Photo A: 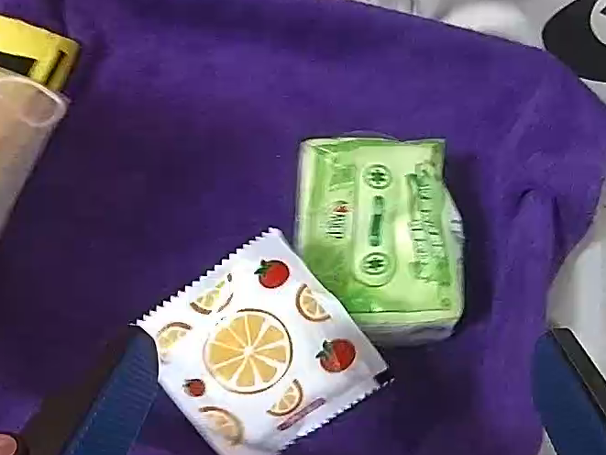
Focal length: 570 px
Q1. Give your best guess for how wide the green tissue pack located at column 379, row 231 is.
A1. approximately 57 millimetres

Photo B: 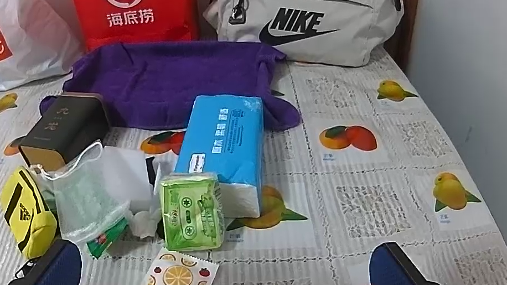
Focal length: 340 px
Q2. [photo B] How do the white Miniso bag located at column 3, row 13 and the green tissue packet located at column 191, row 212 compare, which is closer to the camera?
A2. the green tissue packet

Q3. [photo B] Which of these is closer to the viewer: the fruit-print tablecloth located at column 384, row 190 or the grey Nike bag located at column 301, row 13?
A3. the fruit-print tablecloth

